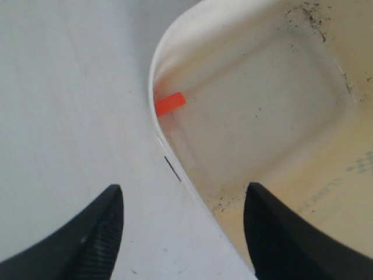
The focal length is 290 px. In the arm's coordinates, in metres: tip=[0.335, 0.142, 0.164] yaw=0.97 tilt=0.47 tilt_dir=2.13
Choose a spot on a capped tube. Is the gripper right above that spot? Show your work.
Capped tube: pixel (170, 104)
Spot straight below the gripper: (147, 170)
Gap right in the image: about 0.019 m
Gap up in the image: about 0.066 m
Image right, in the arm's axes = (cos(yaw), sin(yaw)) = (cos(0.97), sin(0.97)) = (0.565, 0.825)
Image up, in the arm's axes = (-sin(yaw), cos(yaw)) = (-0.825, 0.565)
Move = gap right * image right + gap up * image up = 0.019 * (0.565, 0.825) + 0.066 * (-0.825, 0.565) = (-0.044, 0.053) m
Goal = tip + move = (0.335, 0.142) + (-0.044, 0.053) = (0.291, 0.195) m
Distance to move = sqrt((-0.044)^2 + 0.053^2) = 0.069 m
Lined up (within 0.02 m)? 0.069 >= 0.02, so no
